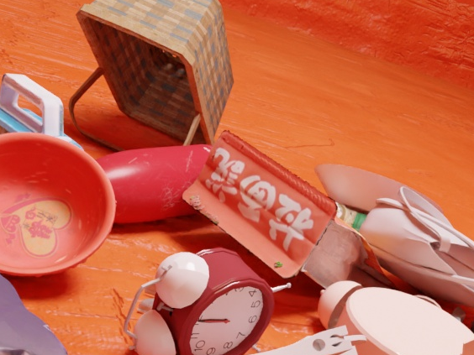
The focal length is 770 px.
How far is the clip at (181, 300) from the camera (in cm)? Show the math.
Edges: (130, 305), (259, 295)
True size ~ 10.5 cm
Apparent size = sqrt((259 - 130)**2 + (305 - 295)**2) = 129 px
Depth = focal length * true size / apparent size = 770 * 10.5 / 129 = 62.7 cm
